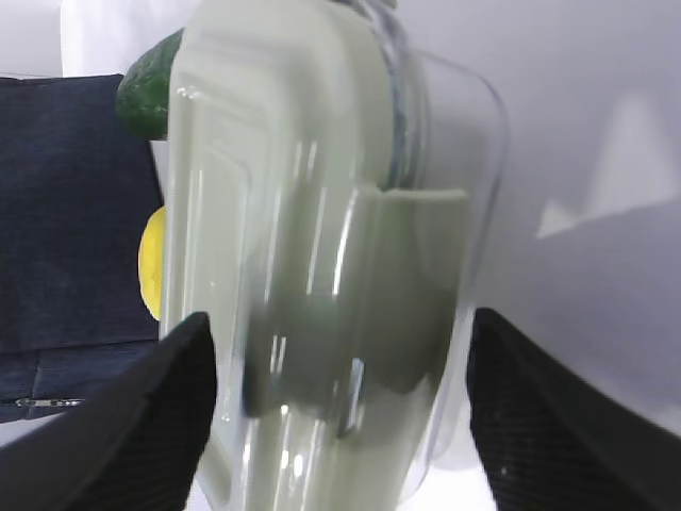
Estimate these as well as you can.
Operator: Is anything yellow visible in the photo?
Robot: Yes, partly hidden at the left
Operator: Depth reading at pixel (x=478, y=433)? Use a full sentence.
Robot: Seen from the camera, pixel (x=478, y=433) lies at a depth of 11.1 cm.
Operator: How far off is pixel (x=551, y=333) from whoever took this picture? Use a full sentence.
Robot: The camera is separated from pixel (x=551, y=333) by 12.1 cm.
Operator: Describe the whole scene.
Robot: A pale green plastic container with a clear section sits between two dark gripper fingers, over a whitish surface. To its left are a dark navy fabric item with a zipper, a rounded dark green object and part of a smooth yellow one.
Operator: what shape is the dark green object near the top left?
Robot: Rounded, roughly oval
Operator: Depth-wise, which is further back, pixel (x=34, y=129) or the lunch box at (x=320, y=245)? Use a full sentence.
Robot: Of the two, pixel (x=34, y=129) and the lunch box at (x=320, y=245), the farther is pixel (x=34, y=129).
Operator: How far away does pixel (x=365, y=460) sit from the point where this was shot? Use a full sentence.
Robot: From the viewpoint of this photo, pixel (x=365, y=460) is 11.2 cm away.
